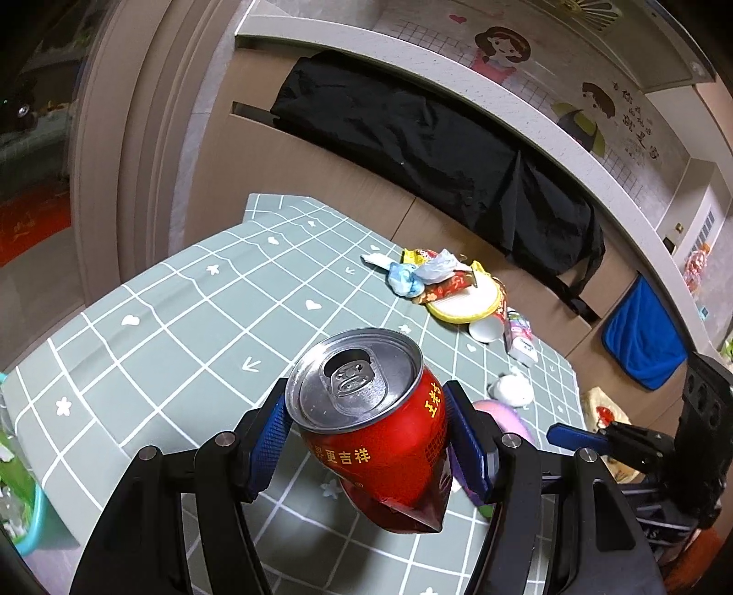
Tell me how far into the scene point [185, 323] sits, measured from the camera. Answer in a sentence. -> I'd say 18.5 cm.
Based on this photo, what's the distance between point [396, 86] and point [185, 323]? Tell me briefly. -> 44.7 cm
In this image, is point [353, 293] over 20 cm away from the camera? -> Yep
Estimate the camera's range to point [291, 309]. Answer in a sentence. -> Its depth is about 25.4 cm.
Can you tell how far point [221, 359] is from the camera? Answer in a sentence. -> I'd say 18.1 cm.
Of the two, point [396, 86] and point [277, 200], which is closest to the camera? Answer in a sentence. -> Point [396, 86] is in front.
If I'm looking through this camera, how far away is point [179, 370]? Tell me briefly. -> Depth: 15.8 cm.
